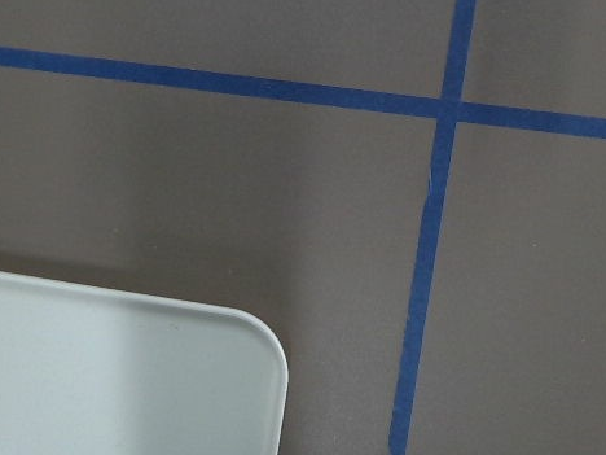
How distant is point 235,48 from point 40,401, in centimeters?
22.1 centimetres
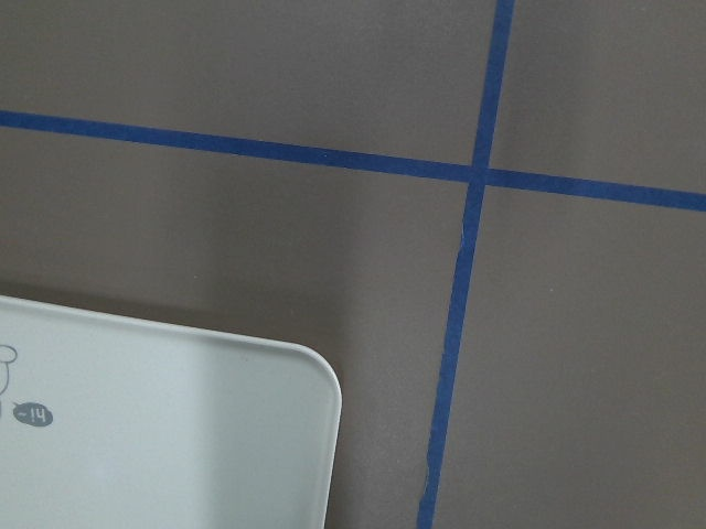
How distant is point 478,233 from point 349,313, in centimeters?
9.3 centimetres
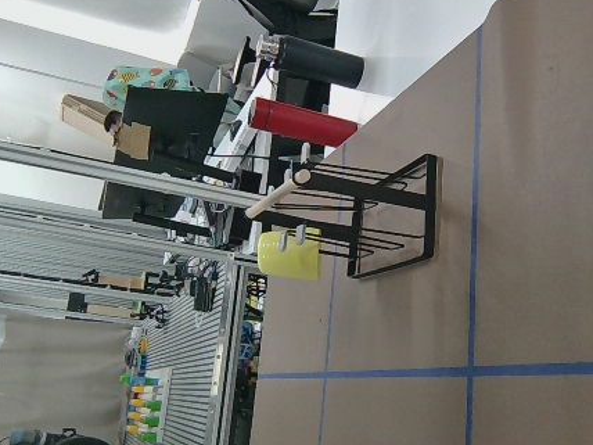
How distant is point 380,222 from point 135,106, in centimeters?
139.6 centimetres
